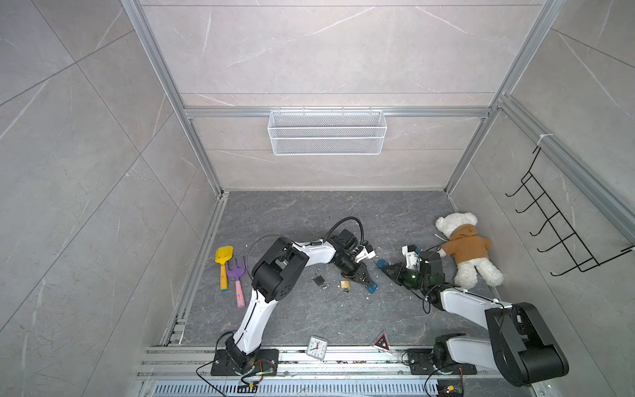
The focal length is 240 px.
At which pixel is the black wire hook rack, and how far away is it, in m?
(532, 205), 0.761 m
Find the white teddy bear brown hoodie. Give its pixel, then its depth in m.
(469, 250), 0.947 m
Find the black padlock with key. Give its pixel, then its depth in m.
(319, 281), 0.917 m
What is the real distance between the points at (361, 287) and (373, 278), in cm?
5.8
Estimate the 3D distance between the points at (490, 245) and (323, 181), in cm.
77.6
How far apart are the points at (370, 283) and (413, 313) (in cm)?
17.9
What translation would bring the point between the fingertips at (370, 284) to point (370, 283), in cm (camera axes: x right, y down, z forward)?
-0.5, -0.6, -1.1
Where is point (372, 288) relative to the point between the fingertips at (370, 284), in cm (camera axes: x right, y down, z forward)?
0.6, 1.5, -0.7
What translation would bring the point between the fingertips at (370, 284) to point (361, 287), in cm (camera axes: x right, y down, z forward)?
-2.9, 1.9, 2.2
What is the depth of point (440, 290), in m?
0.654
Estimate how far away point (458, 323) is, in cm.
83.0
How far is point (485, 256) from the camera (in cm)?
92.3
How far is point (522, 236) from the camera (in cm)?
84.1
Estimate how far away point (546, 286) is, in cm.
73.6
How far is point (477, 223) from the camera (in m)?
1.011
